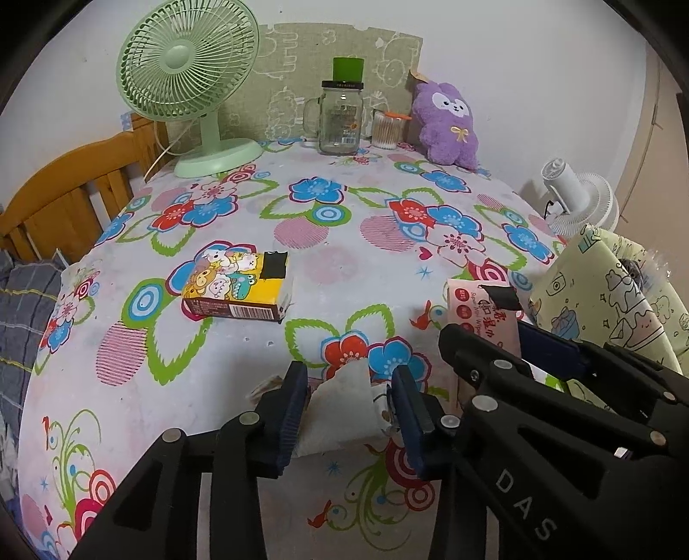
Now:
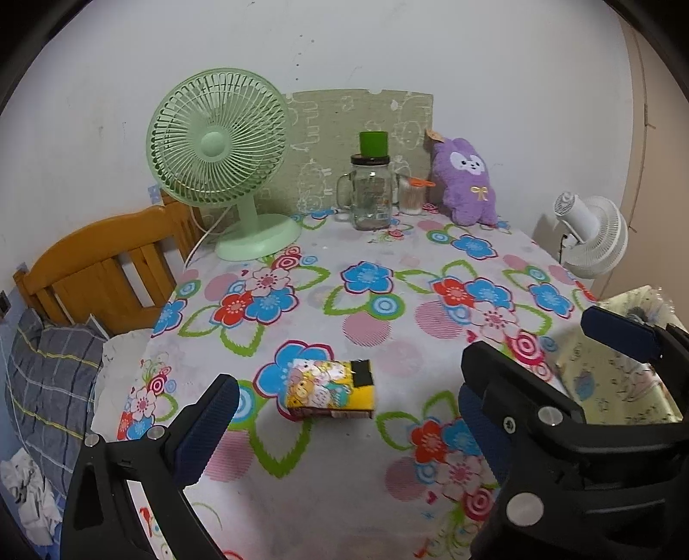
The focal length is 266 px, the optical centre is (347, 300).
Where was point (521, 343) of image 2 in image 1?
[487, 272]
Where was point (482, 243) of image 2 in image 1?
[455, 180]
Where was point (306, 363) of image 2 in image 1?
[217, 253]
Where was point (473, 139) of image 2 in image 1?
[463, 89]
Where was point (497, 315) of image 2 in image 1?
[460, 240]
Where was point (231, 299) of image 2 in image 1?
[173, 208]
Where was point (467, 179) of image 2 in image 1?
[448, 119]
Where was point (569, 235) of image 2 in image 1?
[555, 202]
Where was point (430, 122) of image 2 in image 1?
[416, 63]
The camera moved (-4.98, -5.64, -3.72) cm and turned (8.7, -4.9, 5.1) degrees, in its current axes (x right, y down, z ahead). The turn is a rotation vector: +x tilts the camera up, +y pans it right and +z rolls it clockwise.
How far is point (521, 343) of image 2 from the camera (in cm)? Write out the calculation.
Match in image 1: (487, 272)
Lens distortion: too large to triangulate
Depth by eye ≈ 26.4 cm
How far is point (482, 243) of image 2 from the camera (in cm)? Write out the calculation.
Match in image 1: (455, 180)
Lens distortion: too large to triangulate
Depth by eye ≈ 44.8 cm
